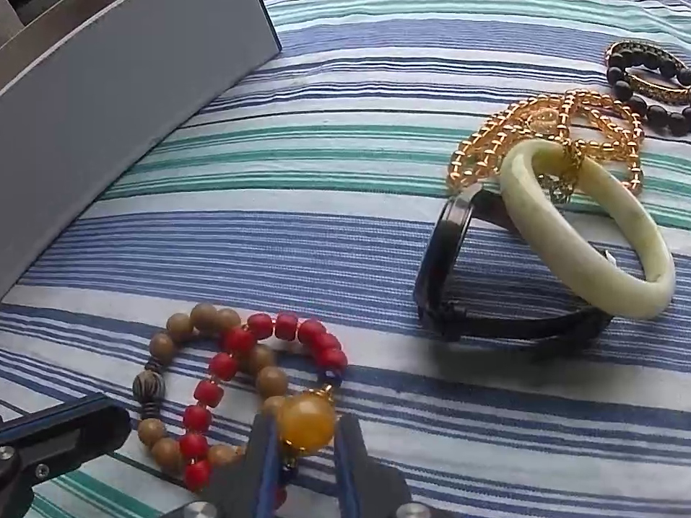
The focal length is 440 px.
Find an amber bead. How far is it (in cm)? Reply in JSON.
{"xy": [308, 415], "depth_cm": 12.9}
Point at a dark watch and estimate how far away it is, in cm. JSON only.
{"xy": [569, 330], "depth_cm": 12.4}
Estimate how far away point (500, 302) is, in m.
0.150
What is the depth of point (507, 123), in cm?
18.8
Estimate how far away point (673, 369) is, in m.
0.115
